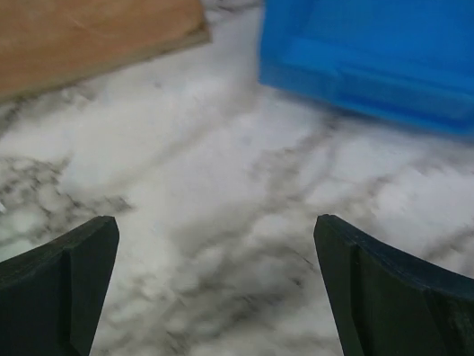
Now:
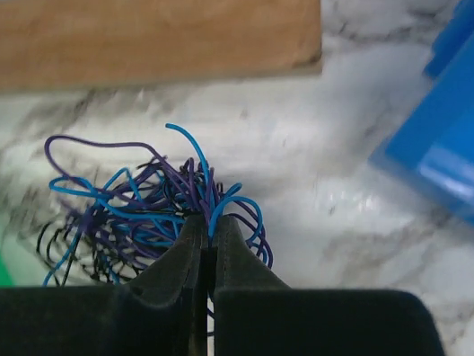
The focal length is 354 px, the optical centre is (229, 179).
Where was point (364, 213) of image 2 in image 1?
[272, 134]
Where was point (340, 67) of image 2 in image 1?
[225, 32]
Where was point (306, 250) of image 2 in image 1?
[234, 178]
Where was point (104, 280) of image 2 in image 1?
hidden
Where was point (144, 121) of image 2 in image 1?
[72, 113]
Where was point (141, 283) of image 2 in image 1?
on the gripper
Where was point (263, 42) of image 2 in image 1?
[158, 23]
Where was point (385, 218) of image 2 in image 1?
[290, 133]
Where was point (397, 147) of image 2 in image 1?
[265, 45]
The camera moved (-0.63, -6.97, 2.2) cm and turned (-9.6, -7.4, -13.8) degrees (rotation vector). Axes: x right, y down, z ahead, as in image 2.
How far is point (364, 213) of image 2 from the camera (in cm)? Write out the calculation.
In image 1: (272, 134)
Lens distortion: small
Corrected for the turn = (272, 134) rotated by (9.6, 7.4, 13.8) degrees = (339, 88)
Disparity in y = 88 - 213 = -125 px
Pixels from centre = 88 - 179 = -91 px
Depth = (focal length * move down - pixels from centre * move ahead) / disparity = (354 * (-6.97) - (-91) * 2.2) / (-125) = (-2467.38 - (-200.2)) / (-125) = -2267.18 / (-125) = 18.1 cm
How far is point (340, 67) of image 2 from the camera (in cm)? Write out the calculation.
In image 1: (225, 32)
Lens distortion: small
Corrected for the turn = (225, 32) rotated by (9.6, 7.4, 13.8) degrees = (319, -36)
Disparity in y = -36 - 67 = -103 px
Pixels from centre = -36 - 179 = -215 px
Depth = (focal length * move down - pixels from centre * move ahead) / disparity = (354 * (-6.97) - (-215) * 2.2) / (-103) = (-2467.38 - (-473)) / (-103) = -1994.38 / (-103) = 19.4 cm
